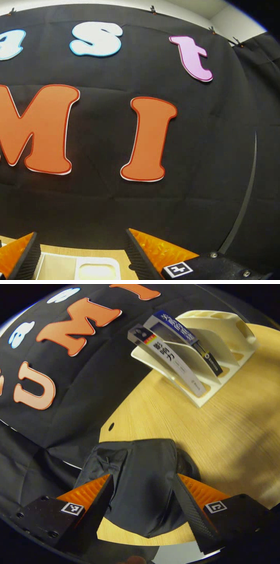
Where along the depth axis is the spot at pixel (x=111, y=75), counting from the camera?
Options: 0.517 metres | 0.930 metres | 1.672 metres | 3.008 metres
0.517 metres
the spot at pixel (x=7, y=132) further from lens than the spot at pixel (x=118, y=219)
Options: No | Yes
No
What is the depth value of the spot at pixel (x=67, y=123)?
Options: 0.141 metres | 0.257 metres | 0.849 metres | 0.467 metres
0.467 metres
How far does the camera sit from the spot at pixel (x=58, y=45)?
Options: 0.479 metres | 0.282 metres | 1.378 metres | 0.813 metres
0.479 metres
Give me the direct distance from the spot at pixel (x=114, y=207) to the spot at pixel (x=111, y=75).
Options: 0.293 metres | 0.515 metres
0.515 metres
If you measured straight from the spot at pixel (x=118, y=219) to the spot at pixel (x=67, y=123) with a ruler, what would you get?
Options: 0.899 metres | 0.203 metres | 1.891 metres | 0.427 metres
0.427 metres
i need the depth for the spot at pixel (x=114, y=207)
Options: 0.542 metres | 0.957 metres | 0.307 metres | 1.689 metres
0.542 metres
